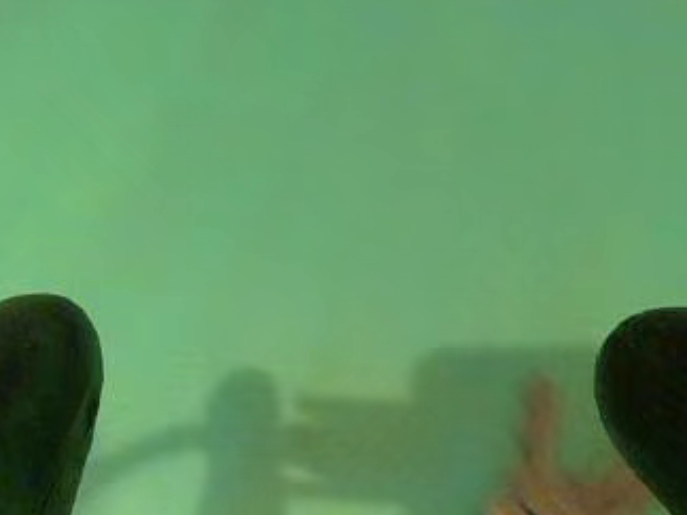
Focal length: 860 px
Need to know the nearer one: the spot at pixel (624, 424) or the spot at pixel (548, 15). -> the spot at pixel (624, 424)
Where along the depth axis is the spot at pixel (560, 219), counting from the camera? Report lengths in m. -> 0.215 m
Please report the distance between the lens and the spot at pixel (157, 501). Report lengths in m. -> 0.179 m
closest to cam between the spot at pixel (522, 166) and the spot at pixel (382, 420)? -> the spot at pixel (382, 420)
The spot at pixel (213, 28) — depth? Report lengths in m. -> 0.263 m
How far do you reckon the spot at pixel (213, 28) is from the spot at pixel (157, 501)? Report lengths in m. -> 0.148 m
